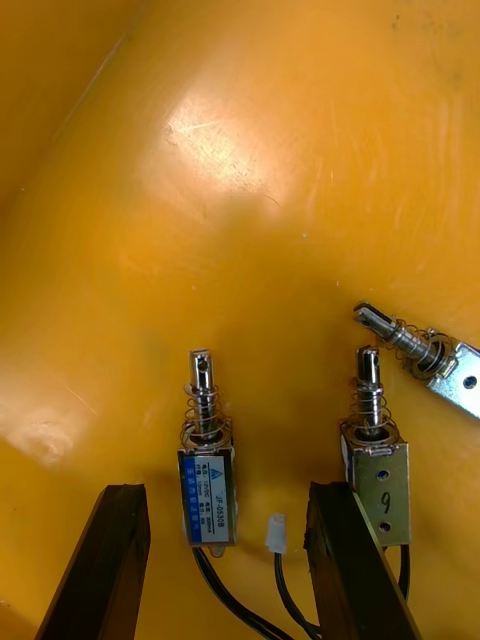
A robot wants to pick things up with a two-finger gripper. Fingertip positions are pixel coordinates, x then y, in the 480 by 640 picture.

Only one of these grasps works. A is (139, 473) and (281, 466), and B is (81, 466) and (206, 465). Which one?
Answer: A

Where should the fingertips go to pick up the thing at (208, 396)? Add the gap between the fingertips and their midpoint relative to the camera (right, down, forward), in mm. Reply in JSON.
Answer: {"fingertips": [[143, 446], [272, 440]], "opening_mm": 36, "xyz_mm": [-6, 37, 109]}

